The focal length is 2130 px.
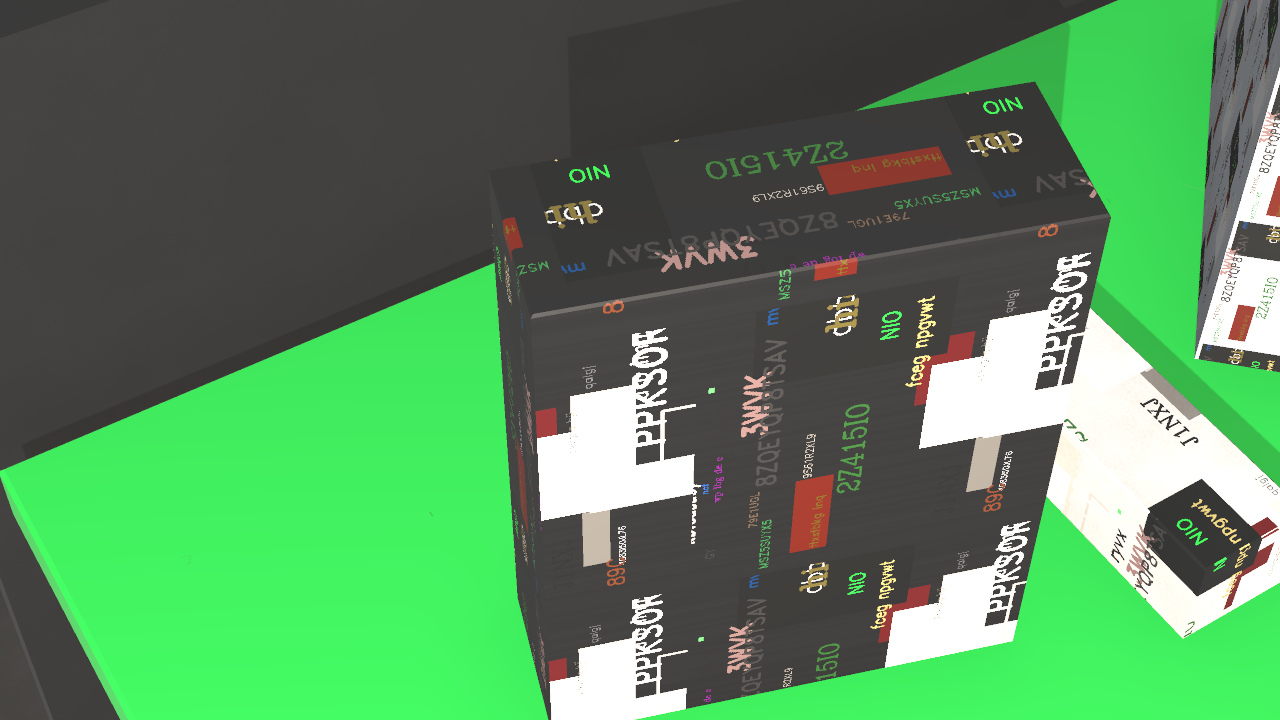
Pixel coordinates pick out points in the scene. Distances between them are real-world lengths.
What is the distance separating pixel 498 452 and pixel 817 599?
15.7cm

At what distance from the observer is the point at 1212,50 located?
941 mm

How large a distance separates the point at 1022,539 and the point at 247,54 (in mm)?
318

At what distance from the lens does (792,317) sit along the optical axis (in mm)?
578

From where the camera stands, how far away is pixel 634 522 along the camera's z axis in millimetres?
629

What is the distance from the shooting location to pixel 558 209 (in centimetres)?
58.0

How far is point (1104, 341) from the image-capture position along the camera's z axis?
0.770 metres

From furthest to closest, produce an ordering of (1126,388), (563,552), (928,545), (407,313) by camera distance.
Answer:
(407,313)
(1126,388)
(928,545)
(563,552)

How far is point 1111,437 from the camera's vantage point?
2.426ft

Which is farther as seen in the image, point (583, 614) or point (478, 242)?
point (478, 242)

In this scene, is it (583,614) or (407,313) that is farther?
(407,313)

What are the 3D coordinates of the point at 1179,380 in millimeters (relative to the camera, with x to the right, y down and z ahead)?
(205, 8, 811)

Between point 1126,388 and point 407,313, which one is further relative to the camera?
point 407,313

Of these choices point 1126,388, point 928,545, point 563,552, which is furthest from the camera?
point 1126,388

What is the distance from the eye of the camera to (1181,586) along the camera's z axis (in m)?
0.718

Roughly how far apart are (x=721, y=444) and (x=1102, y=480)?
0.184 m

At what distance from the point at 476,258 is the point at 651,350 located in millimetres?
328

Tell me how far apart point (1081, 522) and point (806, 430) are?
0.600ft

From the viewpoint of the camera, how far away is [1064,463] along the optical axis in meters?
0.752

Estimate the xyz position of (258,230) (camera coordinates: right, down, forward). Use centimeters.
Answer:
(-14.6, -4.9, 81.3)

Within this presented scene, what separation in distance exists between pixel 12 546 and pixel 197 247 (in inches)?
6.07

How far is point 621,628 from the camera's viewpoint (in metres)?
0.668

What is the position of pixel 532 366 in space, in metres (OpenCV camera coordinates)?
(-0.029, 0.002, 0.569)
